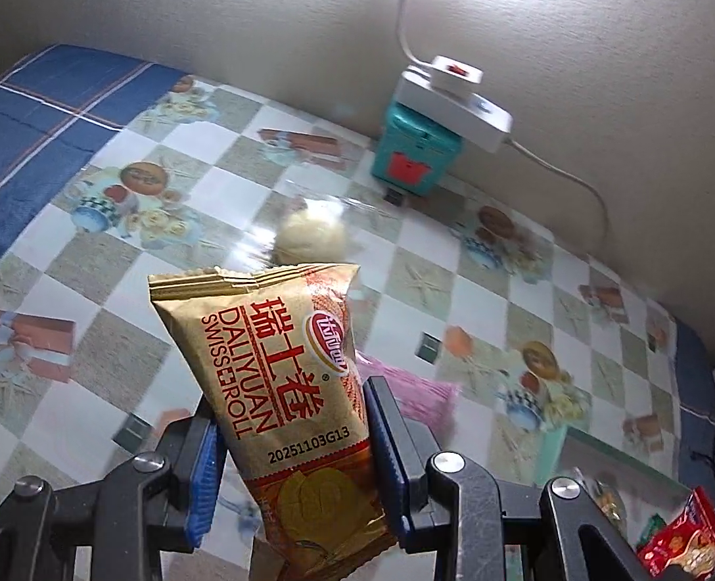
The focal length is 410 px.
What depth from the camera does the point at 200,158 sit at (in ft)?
1.225

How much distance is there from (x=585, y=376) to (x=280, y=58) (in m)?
0.505

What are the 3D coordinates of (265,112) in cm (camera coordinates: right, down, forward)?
(-10.5, -21.3, 43.9)

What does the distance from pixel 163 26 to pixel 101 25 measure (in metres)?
0.117

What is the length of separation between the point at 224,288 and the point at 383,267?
0.279 metres

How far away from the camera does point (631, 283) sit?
509 millimetres

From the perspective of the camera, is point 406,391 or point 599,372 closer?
point 406,391

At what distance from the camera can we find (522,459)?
12.62 inches

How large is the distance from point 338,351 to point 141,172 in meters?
0.340

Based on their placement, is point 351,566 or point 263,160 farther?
point 263,160

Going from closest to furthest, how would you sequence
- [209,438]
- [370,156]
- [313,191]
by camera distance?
1. [209,438]
2. [313,191]
3. [370,156]

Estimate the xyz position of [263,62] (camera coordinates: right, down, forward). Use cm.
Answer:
(-10.6, -27.8, 42.5)

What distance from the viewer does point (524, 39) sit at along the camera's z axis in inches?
13.15

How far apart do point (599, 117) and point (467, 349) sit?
305 mm

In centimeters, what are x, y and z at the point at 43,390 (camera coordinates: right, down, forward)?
(-22.0, 7.4, 21.7)

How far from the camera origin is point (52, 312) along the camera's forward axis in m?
0.246

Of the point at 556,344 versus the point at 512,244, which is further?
the point at 512,244

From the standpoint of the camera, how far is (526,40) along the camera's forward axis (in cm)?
33.5

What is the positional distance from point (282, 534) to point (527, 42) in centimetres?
44.8

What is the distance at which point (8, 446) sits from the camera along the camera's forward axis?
0.186 meters

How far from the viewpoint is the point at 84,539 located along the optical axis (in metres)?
0.054

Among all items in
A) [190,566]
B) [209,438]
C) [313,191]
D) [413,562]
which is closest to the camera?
[209,438]

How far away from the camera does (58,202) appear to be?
0.961 feet
